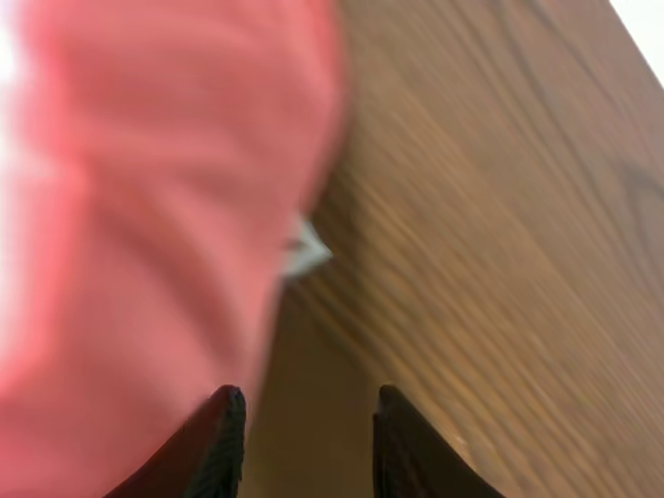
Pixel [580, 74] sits 344 mm from the camera.
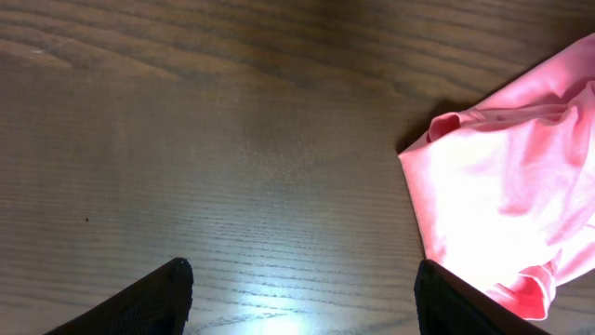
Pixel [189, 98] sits 224 mm from the camera.
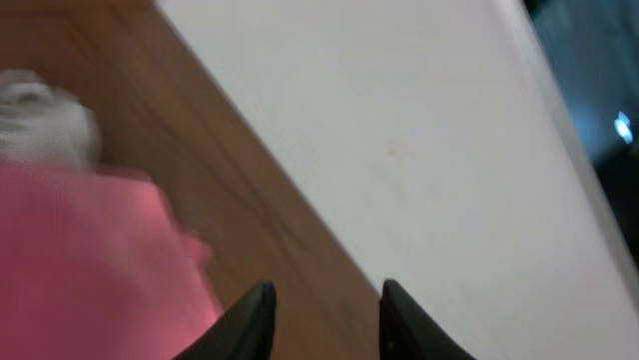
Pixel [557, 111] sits 413 mm from the camera.
